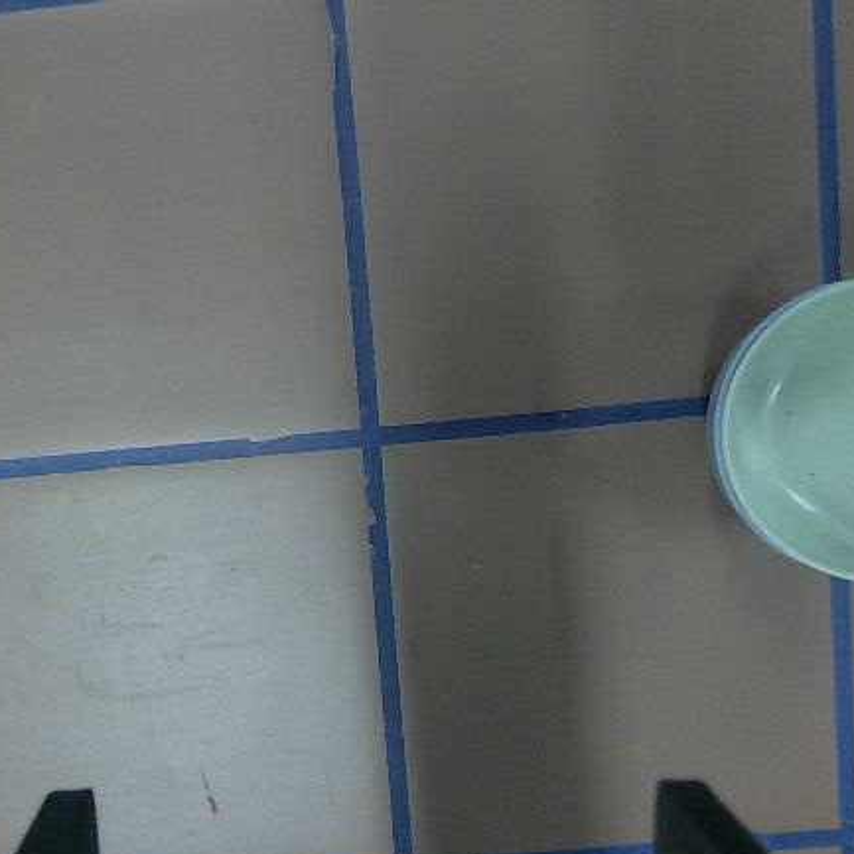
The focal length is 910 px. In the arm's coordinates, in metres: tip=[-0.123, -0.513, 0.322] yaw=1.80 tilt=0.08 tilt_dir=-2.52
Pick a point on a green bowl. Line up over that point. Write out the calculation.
Green bowl: pixel (817, 403)
Where the gripper would land: (346, 558)
Offset right in the image ≈ 0.239 m
Offset up in the image ≈ 0.078 m
Image right, in the arm's axes = (cos(yaw), sin(yaw)) = (cos(1.80), sin(1.80)) = (-0.227, 0.974)
Image up, in the arm's axes = (-sin(yaw), cos(yaw)) = (-0.974, -0.227)
Move = offset right · image right + offset up · image up = 0.239 · (-0.227, 0.974) + 0.078 · (-0.974, -0.227) = (-0.130, 0.215) m
New position = tip + move = (-0.123, -0.513) + (-0.130, 0.215) = (-0.253, -0.298) m
Distance to move = √((-0.130)² + 0.215²) = 0.251 m
Lined up to begin with (within 0.02 m)? 0.251 ≥ 0.02, so no
